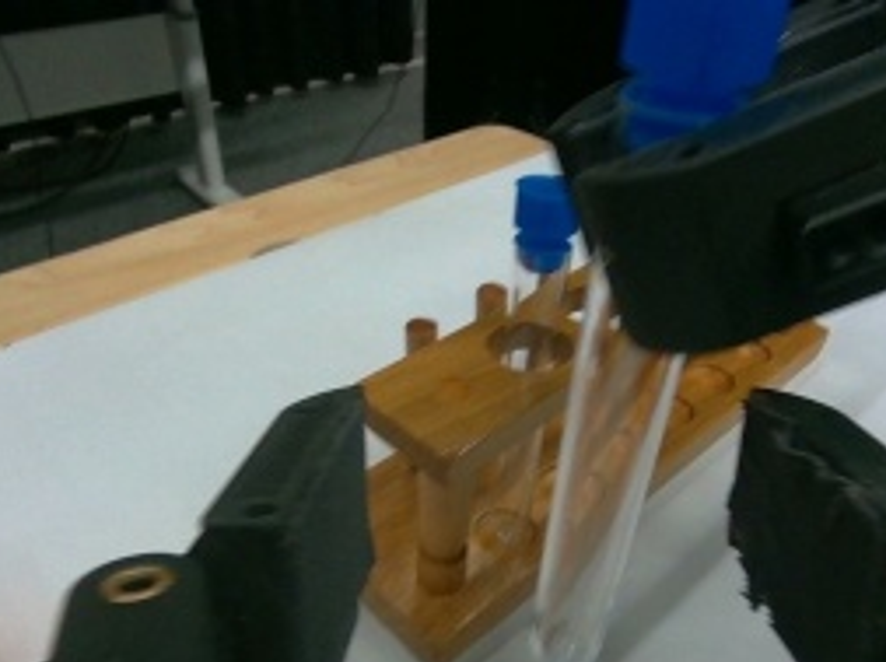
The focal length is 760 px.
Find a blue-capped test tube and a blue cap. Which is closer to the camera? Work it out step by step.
Blue-capped test tube: at (698, 43), depth ≈ 7.5 cm
Blue cap: at (541, 197), depth ≈ 17.4 cm
Depths: 7.5 < 17.4
Answer: blue-capped test tube
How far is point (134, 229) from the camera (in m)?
1.660
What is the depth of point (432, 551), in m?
0.213
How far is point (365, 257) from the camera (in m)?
0.394
